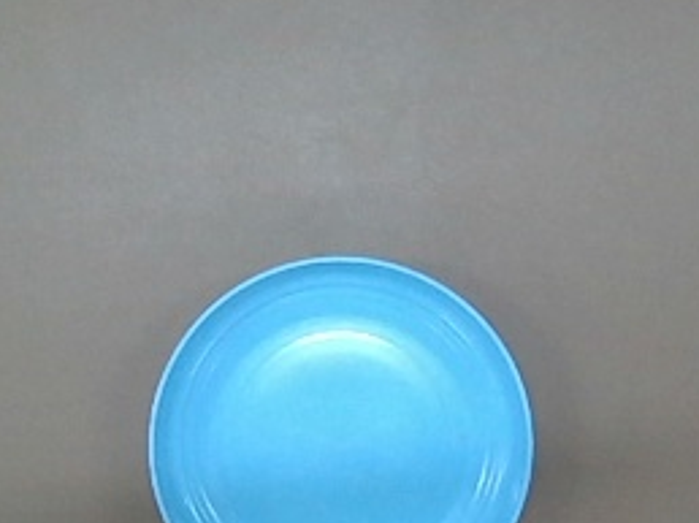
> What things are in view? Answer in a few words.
A blue plate on a grey surface.
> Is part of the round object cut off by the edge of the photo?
Yes, at the bottom.
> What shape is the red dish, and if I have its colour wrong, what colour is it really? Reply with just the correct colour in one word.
Blue
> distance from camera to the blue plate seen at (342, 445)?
Approximately 55.3 cm.
